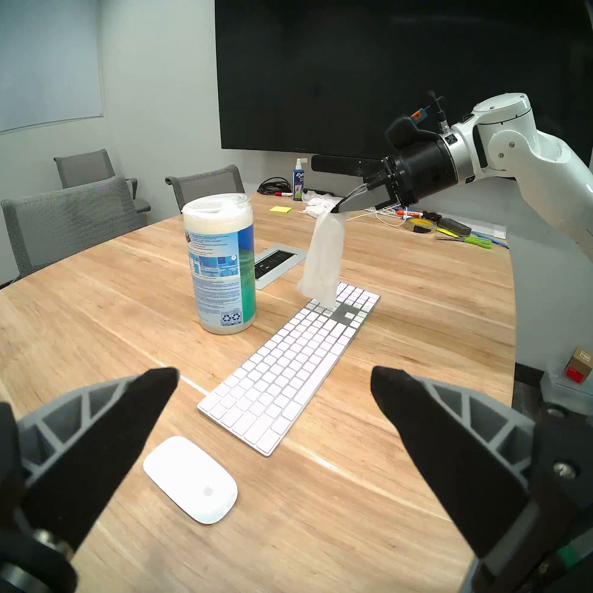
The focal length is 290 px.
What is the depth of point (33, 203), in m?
0.85
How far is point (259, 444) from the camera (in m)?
0.33
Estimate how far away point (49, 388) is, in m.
0.39
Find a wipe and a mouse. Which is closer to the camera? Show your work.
Wipe: at (323, 257), depth ≈ 46.2 cm
Mouse: at (191, 481), depth ≈ 27.6 cm
Comparison: 27.6 < 46.2
Closer: mouse
